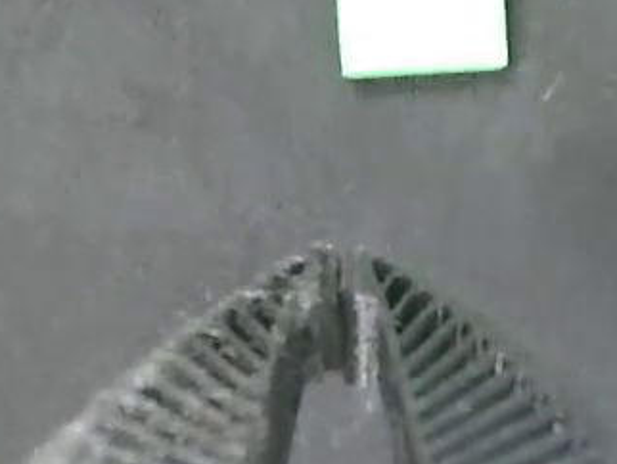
nearer item, the spot at (204,351) vs the spot at (564,162): the spot at (204,351)
measured depth of the spot at (154,140): 20.5 cm
which farther the spot at (167,457) vs the spot at (313,217): the spot at (313,217)
the spot at (152,250) range from camera: 20.8 cm
